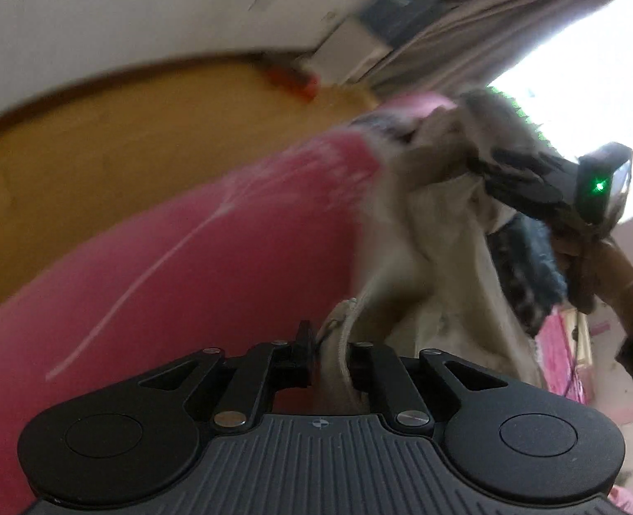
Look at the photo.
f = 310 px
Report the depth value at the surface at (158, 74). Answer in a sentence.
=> From the viewpoint of this photo, the surface at (158, 74) is 78.6 cm away.
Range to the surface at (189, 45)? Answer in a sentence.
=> The surface at (189, 45) has a depth from the camera of 78.2 cm.
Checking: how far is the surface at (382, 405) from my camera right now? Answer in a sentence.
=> The range from the camera to the surface at (382, 405) is 6.7 cm.
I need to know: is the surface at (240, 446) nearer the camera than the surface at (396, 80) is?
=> Yep
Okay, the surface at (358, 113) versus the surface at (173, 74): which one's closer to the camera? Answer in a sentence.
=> The surface at (358, 113) and the surface at (173, 74) differ in depth, and the closer of them is the surface at (173, 74).
